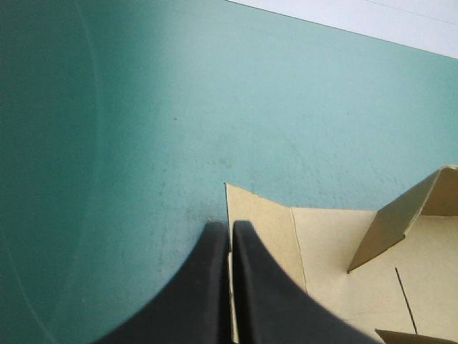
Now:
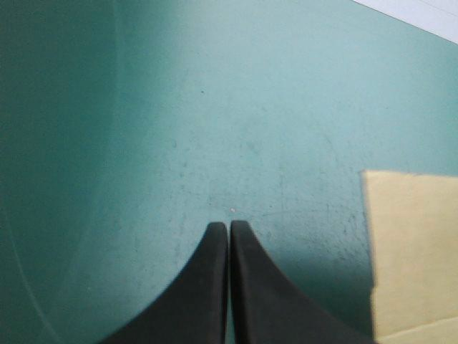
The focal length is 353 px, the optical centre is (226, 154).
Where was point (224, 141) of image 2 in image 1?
[197, 159]
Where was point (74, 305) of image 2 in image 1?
[71, 315]
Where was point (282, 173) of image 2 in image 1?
[253, 182]
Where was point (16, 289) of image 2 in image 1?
[19, 306]
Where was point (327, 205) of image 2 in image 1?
[297, 206]
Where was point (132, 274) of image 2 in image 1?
[121, 284]
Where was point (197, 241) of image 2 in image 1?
[178, 250]
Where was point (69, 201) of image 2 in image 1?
[61, 225]
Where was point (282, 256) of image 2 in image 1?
hidden
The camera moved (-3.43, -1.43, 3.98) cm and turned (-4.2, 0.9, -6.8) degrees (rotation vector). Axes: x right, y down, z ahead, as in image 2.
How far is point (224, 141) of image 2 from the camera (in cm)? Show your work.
Same point in image 1: (197, 159)
Lens distortion: small
Corrected for the turn = (197, 159) rotated by (4.2, -0.9, 6.8) degrees = (193, 129)
Parallax in x = 193 - 224 = -31 px
Pixels from centre = 193 - 226 = -33 px
Depth = (focal length * move right - pixels from centre * move ahead) / parallax = (353 * (-3.43) - (-33) * 3.98) / (-31) = (-1210.79 - (-131.34)) / (-31) = -1079.45 / (-31) = 34.8 cm
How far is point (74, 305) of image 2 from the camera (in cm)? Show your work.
Same point in image 1: (71, 315)
Lens distortion: small
Corrected for the turn = (71, 315) rotated by (4.2, -0.9, 6.8) degrees = (53, 267)
Parallax in y = 267 - 305 = -38 px
Pixels from centre = 267 - 154 = 113 px
Depth = (focal length * move down - pixels from centre * move ahead) / parallax = (353 * (-1.43) - 113 * 3.98) / (-38) = (-504.79 - 449.74) / (-38) = -954.53 / (-38) = 25.1 cm
